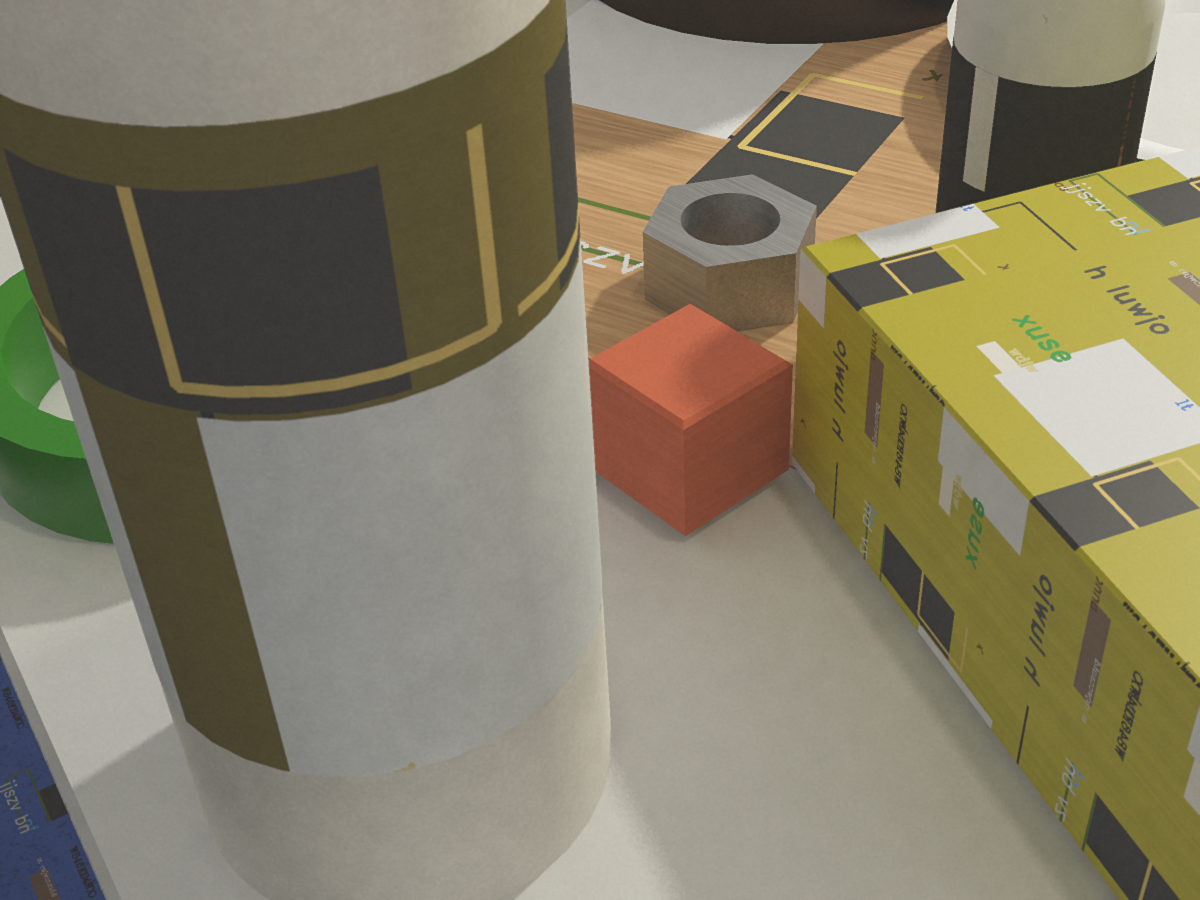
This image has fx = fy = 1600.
Which is more close to camera, the cube at pixel (690,417) or the nut at pixel (728,272)? -> the cube
How much farther from the viewer is the spot at (1177,98) than the spot at (1146,566)? Round it. -> 22 centimetres
Need depth of the spot at (365,669) from the camera. Round it. -> 23 centimetres
Is the spot at (593,506) farther from the camera than the spot at (34,358)? Yes or no? -> no
Where along the depth axis is the spot at (1019,521), counting from the camera? Round it. -> 26 centimetres
Please compute the straight-line distance between the cube at pixel (690,417) and the nut at pixel (728,272). Round it. -> 7 centimetres
What's the distance to the spot at (1047,211) from the camera position? Round it. -> 32 centimetres
Distance of the spot at (593,506) relative to the spot at (34,358)? Round it. -> 19 centimetres
